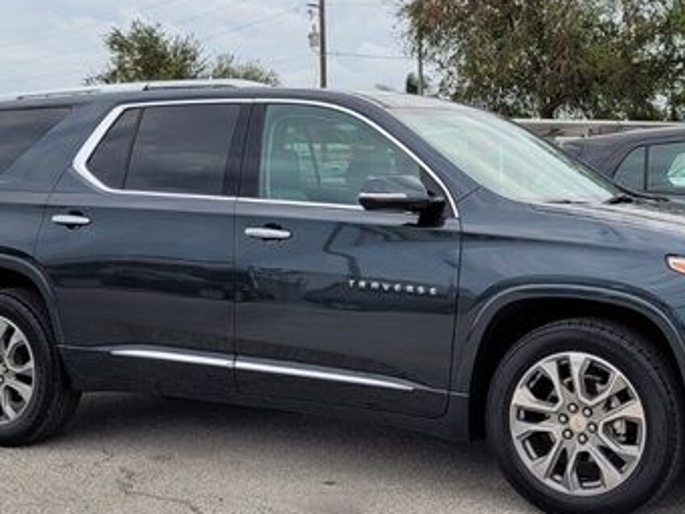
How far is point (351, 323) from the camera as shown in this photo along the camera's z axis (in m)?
4.92

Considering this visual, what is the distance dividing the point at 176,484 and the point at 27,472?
750 mm

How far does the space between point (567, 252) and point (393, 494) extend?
4.28 feet

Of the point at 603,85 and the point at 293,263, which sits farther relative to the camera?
the point at 603,85

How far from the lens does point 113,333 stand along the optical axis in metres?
5.57

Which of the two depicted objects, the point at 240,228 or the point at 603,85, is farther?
the point at 603,85

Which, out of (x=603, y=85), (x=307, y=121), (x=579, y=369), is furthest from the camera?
(x=603, y=85)

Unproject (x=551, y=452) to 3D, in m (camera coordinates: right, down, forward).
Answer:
(0.82, 0.77, 4.56)

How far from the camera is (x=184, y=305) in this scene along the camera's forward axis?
17.6 feet

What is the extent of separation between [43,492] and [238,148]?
1.75m

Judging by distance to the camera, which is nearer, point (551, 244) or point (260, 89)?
point (551, 244)

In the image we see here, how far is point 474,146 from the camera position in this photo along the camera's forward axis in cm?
526

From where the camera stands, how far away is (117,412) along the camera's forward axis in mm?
6689

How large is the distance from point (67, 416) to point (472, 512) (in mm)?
2343

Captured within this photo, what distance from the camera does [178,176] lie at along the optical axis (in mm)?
5565

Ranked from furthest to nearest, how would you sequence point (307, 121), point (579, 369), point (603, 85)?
point (603, 85) → point (307, 121) → point (579, 369)

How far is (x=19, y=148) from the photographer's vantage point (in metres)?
6.09

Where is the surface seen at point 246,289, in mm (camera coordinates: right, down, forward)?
(-421, 142, 5195)

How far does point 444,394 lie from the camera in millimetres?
4736

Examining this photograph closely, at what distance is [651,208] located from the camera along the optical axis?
4970 millimetres

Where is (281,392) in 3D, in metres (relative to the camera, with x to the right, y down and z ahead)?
(-0.27, 0.59, 5.15)

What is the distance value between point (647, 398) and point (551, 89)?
2961cm

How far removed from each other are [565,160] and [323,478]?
6.38ft
